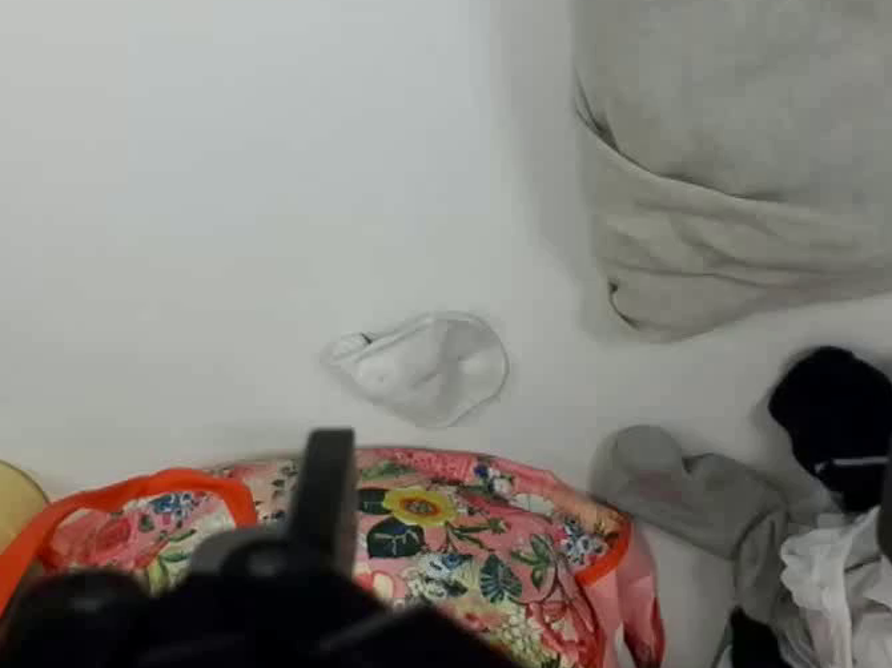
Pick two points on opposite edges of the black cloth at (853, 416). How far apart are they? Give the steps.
Actual size ≈ 6.8 cm
Edges: (803, 465), (889, 383)
Apparent size = √((889 - 803)² + (465 - 383)²) = 119 px
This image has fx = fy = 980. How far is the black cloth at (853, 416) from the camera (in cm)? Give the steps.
Distance from the camera = focal length · actual size / apparent size = 980 · 6.8 / 119 = 56.0 cm
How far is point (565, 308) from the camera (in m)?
0.587
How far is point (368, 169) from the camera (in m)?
0.559
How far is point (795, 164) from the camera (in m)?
0.455
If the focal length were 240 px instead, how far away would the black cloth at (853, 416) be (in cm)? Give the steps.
Distance from the camera = focal length · actual size / apparent size = 240 · 6.8 / 119 = 13.7 cm
